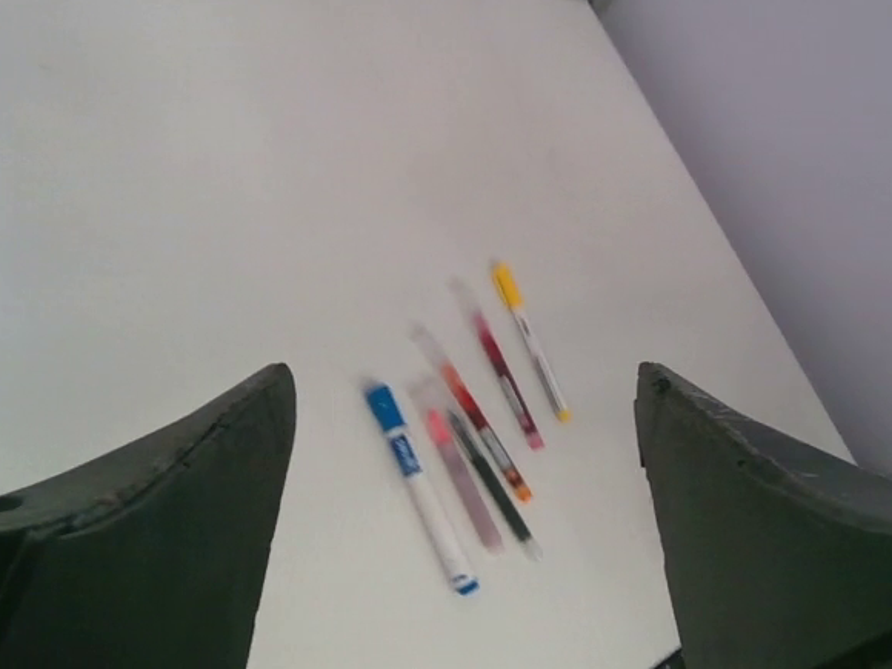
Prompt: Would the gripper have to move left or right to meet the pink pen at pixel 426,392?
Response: left

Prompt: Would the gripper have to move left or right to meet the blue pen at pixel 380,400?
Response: left

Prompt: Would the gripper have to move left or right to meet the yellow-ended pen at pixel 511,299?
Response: right

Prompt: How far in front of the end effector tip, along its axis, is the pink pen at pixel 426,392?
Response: 17.2 cm

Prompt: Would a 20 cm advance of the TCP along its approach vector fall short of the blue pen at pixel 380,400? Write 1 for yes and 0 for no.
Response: 0

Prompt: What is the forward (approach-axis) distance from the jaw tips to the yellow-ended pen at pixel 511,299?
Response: 27.4 cm

